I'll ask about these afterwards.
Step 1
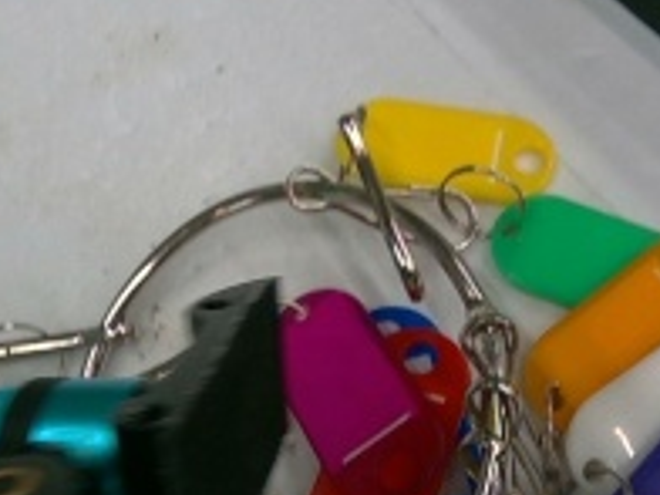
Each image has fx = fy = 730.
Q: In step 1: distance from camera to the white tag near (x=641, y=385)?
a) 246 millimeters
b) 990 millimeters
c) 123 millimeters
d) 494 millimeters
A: c) 123 millimeters
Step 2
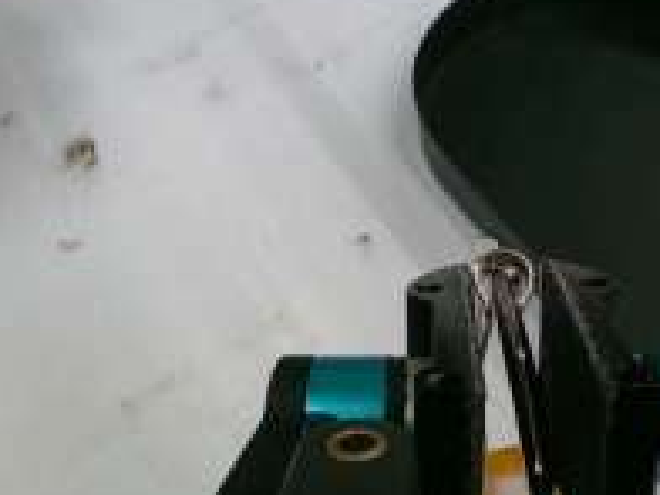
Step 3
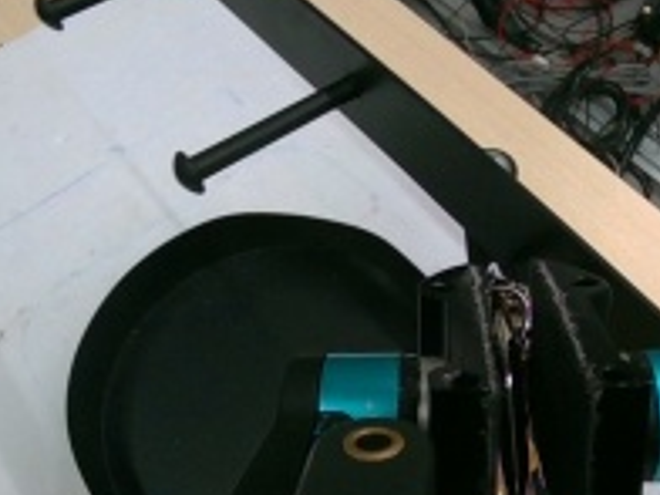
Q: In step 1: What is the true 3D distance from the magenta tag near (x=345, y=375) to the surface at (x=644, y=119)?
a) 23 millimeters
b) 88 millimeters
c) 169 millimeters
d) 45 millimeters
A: b) 88 millimeters
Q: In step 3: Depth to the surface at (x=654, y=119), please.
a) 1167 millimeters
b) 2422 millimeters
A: a) 1167 millimeters
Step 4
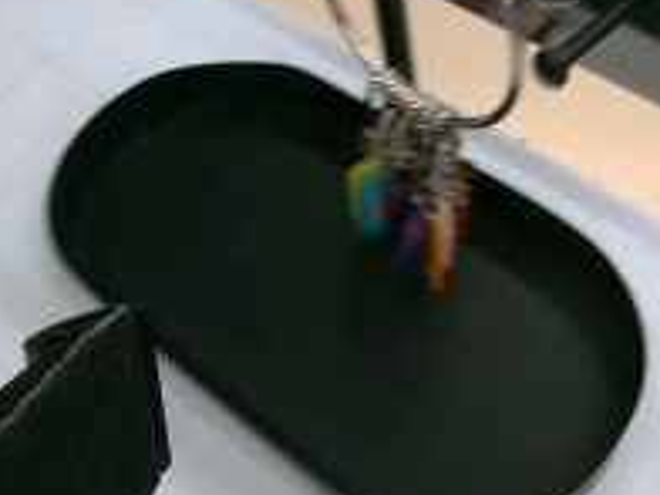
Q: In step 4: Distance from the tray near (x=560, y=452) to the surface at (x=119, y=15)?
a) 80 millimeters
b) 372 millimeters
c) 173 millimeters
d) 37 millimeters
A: b) 372 millimeters
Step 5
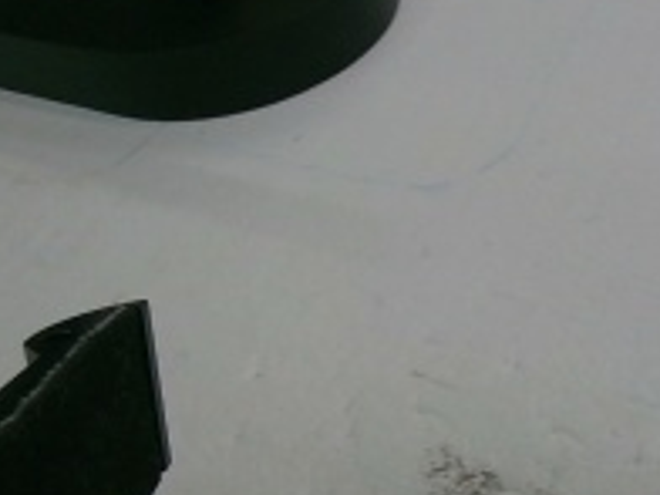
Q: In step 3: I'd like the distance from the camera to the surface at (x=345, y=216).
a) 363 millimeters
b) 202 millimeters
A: a) 363 millimeters
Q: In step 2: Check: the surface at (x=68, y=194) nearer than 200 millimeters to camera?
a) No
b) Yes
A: a) No
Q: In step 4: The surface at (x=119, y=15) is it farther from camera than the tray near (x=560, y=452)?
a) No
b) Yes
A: b) Yes
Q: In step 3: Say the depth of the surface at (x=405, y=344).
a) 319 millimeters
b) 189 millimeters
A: a) 319 millimeters
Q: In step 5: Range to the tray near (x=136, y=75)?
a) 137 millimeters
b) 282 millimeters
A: b) 282 millimeters
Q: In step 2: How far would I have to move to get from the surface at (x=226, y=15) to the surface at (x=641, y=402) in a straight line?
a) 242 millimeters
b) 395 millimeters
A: b) 395 millimeters
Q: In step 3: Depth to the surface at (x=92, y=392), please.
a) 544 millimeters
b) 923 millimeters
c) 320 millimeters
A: c) 320 millimeters
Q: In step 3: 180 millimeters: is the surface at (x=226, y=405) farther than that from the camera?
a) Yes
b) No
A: a) Yes
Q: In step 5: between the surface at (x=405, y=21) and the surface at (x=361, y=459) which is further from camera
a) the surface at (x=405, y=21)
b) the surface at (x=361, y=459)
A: a) the surface at (x=405, y=21)
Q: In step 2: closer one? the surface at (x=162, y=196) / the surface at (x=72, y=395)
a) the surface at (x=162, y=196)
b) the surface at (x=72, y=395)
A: b) the surface at (x=72, y=395)
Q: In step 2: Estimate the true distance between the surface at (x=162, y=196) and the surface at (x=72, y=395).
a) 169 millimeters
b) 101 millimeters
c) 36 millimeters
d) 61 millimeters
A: b) 101 millimeters
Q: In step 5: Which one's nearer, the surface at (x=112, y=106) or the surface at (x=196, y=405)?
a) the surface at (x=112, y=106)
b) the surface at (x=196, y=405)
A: b) the surface at (x=196, y=405)
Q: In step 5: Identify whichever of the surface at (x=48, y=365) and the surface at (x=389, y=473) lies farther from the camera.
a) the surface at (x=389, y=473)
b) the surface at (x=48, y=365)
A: a) the surface at (x=389, y=473)
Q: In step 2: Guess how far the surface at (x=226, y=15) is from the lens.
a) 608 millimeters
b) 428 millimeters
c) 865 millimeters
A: b) 428 millimeters
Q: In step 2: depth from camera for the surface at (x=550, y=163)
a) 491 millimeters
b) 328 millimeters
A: b) 328 millimeters
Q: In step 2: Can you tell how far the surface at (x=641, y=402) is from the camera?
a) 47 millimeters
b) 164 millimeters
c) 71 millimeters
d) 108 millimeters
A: c) 71 millimeters
